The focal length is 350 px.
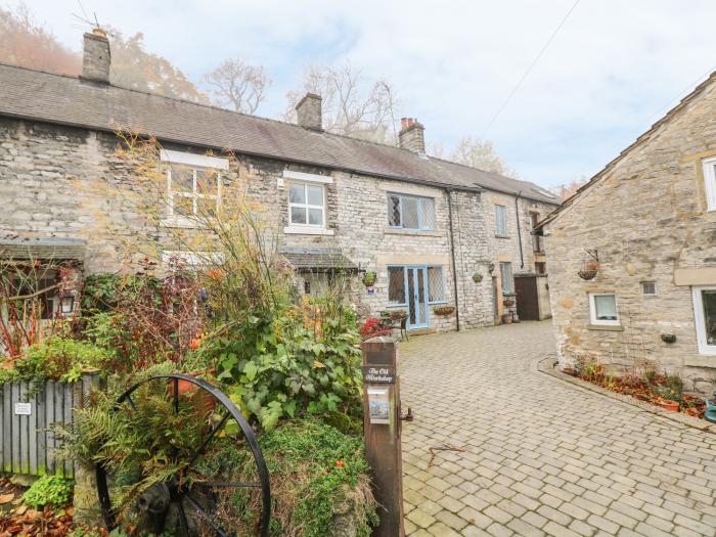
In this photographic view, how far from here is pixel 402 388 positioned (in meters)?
6.54

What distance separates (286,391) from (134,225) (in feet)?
24.8

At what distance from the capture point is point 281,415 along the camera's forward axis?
3.18 metres

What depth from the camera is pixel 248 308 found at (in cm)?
346

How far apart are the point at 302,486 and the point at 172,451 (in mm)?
1164

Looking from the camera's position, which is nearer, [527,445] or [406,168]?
[527,445]

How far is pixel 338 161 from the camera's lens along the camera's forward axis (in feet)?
39.2

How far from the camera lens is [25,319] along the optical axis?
457 centimetres

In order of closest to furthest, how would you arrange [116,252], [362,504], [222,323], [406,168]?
[362,504] → [222,323] → [116,252] → [406,168]

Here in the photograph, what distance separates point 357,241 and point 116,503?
31.9 ft

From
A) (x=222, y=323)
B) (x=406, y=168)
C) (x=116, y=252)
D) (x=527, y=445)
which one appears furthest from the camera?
(x=406, y=168)

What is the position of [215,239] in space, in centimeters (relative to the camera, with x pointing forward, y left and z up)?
(414, 171, 34)

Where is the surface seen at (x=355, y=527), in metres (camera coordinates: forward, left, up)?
(2.44, 0.02, -1.83)

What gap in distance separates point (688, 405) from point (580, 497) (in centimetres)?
394

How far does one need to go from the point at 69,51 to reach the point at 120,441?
32312 mm

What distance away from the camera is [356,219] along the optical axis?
38.7ft

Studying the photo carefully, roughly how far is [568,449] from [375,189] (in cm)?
985

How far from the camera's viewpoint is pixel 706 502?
3.20m

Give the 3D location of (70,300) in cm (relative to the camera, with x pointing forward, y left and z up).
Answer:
(675, 563, -62)

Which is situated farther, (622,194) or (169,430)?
(622,194)

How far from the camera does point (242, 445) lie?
2975mm

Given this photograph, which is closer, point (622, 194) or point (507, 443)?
point (507, 443)

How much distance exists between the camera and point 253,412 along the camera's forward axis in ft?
10.1
